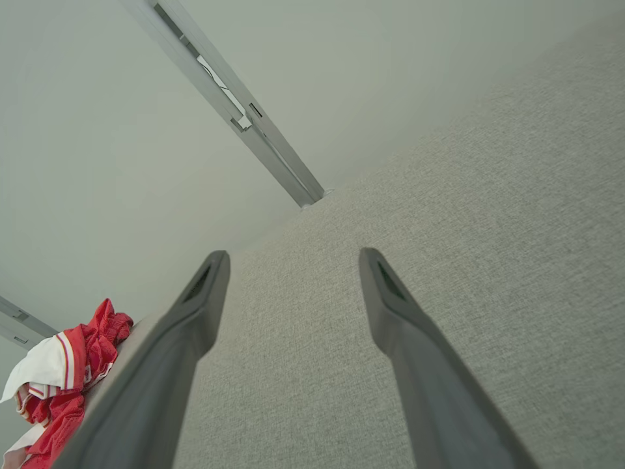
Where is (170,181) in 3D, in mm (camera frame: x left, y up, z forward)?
(341, 128, 747)

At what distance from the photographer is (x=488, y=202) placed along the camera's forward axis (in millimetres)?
267

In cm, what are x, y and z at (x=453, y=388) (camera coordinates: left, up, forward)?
(-2.8, -3.0, 6.6)

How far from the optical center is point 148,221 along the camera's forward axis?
805 mm

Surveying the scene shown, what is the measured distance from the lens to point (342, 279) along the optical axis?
30.2 cm

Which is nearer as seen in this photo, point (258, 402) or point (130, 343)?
point (258, 402)

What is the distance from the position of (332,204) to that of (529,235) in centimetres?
24.2

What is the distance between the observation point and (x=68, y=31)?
1.851ft

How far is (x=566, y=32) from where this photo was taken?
621 millimetres

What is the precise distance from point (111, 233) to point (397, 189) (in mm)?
784

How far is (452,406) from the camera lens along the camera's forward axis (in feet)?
0.209

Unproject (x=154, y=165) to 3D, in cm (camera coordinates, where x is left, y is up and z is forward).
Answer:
(37.0, 16.3, 72.3)

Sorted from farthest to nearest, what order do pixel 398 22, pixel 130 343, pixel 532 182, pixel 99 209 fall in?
pixel 99 209 > pixel 398 22 > pixel 130 343 > pixel 532 182

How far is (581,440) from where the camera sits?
5.73 inches

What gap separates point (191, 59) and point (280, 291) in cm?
53.0

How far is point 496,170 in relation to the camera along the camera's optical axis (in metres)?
0.288

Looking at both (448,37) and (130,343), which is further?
(448,37)

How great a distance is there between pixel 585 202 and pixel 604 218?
19 mm

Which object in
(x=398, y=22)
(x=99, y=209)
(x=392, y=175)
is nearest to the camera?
(x=392, y=175)

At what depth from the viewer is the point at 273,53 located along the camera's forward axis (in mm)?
616

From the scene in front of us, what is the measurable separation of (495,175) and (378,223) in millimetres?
106

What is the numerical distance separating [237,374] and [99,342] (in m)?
0.375

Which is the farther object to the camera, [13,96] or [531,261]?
[13,96]
